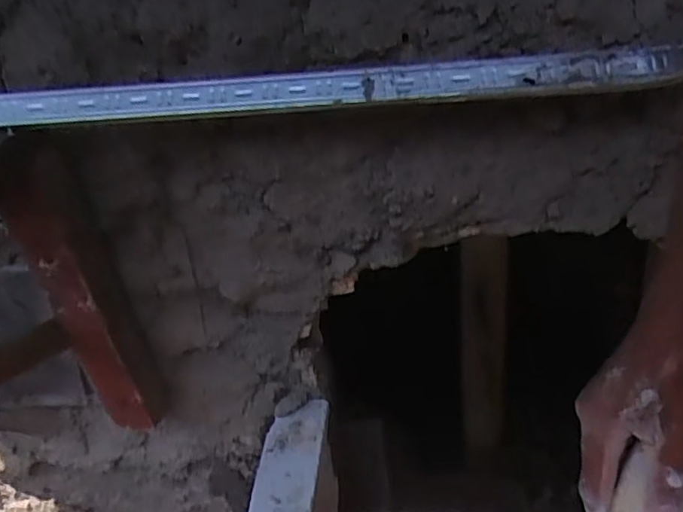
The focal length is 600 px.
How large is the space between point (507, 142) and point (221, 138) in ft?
1.010

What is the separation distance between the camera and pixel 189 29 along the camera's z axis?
0.631m

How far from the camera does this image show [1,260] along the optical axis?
779 millimetres

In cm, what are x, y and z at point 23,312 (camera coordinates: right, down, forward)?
(-43.0, 7.7, 82.9)

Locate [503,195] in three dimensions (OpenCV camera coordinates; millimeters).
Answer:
(180, -67, 655)

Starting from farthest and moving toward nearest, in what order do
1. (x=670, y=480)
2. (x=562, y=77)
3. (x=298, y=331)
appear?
(x=298, y=331), (x=562, y=77), (x=670, y=480)

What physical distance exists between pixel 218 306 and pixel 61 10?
0.377 metres

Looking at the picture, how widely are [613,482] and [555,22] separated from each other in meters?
0.407

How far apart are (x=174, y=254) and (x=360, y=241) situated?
0.225 meters

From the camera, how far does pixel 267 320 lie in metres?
0.797

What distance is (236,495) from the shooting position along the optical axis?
3.264ft

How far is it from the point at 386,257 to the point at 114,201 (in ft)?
1.044

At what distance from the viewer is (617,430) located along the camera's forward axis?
0.357 m

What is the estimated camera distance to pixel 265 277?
743 millimetres

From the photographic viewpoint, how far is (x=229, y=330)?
803 millimetres

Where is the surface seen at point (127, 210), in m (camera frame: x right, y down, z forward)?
(-0.243, -0.052, 0.691)

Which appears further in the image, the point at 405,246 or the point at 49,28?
the point at 405,246

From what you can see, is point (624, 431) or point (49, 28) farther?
point (49, 28)

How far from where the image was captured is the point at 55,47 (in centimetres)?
62.1

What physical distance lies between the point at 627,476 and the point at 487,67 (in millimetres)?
342

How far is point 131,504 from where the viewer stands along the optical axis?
1.034m

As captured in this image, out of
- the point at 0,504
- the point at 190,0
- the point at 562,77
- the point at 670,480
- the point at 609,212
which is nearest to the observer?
the point at 670,480

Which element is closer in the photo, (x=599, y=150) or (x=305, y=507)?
(x=599, y=150)
